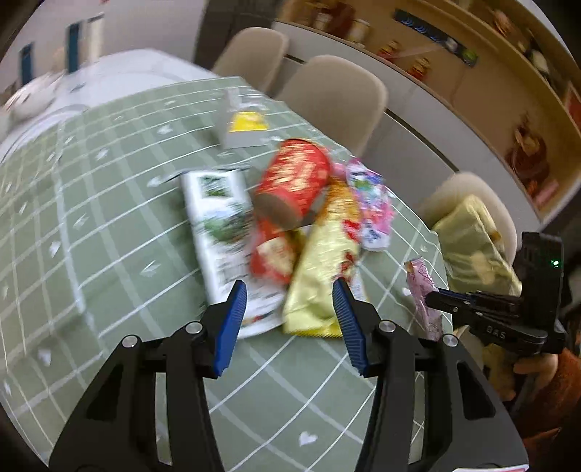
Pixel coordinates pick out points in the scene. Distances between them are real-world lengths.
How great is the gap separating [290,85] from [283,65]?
1.025ft

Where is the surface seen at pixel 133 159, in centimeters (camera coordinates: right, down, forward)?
(-19.4, -9.0, 21.9)

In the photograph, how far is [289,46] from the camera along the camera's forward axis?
882mm

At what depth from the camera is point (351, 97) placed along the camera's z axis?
71.9cm

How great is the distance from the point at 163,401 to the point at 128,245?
5.39 inches

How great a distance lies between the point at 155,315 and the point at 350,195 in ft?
0.69

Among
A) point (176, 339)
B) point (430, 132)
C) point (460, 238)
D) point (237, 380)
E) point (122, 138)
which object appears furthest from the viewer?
point (430, 132)

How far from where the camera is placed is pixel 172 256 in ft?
0.58

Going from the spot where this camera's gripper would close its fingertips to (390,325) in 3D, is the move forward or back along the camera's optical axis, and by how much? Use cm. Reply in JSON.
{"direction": "back", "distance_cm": 5.7}

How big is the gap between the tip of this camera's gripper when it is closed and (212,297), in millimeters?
54

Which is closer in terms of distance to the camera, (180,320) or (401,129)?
(180,320)

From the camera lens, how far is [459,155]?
0.68 meters

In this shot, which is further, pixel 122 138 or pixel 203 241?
pixel 122 138

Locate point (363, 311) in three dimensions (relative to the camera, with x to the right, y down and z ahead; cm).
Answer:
(3.2, 3.4, 8.7)

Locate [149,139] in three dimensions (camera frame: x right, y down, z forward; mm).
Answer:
(-194, -128, 246)

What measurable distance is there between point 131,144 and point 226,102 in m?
0.14

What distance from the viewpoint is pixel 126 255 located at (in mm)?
159

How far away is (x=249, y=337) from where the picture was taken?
6.37 inches

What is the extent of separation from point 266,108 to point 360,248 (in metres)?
0.33

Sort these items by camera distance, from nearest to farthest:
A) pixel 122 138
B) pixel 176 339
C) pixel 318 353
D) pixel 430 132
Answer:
pixel 176 339, pixel 318 353, pixel 122 138, pixel 430 132

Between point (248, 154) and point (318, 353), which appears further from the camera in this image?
point (248, 154)

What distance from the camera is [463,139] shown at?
0.64 meters

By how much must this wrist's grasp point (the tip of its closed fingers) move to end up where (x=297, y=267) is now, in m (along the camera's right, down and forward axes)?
(0.007, -0.007, 0.042)

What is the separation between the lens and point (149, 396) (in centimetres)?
4.8

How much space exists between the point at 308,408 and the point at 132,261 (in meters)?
0.19

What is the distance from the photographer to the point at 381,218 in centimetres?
25.8

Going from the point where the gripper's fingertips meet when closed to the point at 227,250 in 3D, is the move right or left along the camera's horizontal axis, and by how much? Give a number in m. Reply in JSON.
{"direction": "left", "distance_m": 0.047}
